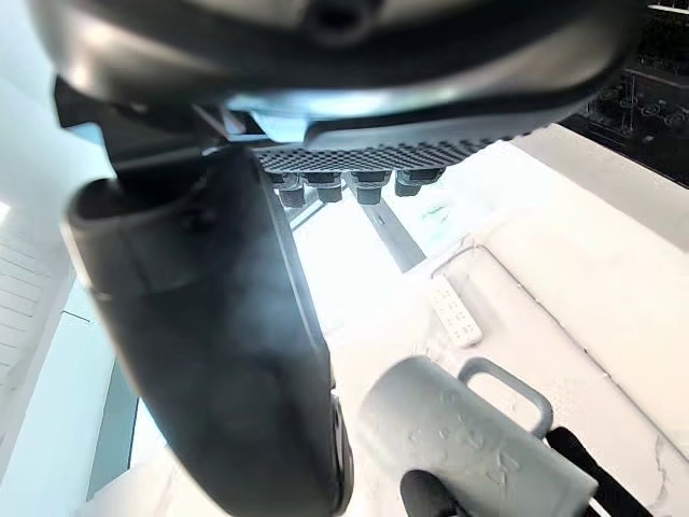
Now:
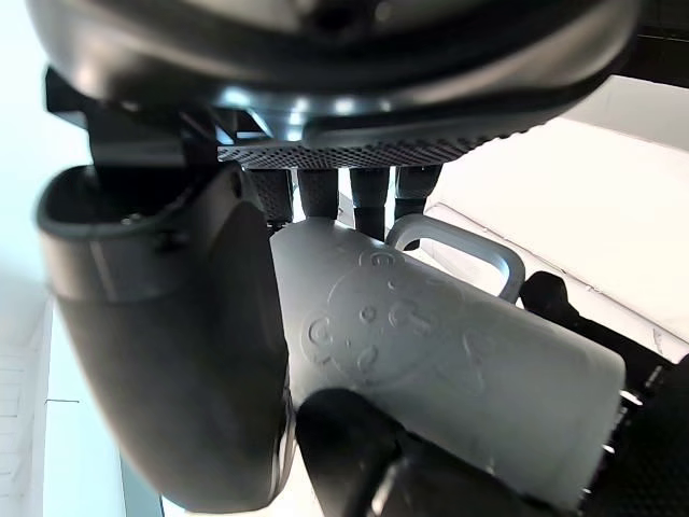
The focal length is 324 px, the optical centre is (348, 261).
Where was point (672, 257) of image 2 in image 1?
out of view
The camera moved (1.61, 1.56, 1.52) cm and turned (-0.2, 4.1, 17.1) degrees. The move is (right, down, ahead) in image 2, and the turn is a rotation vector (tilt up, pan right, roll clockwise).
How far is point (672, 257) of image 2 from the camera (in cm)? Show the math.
In image 1: out of view, so can't triangulate
Depth by eye ≈ 40.9 cm
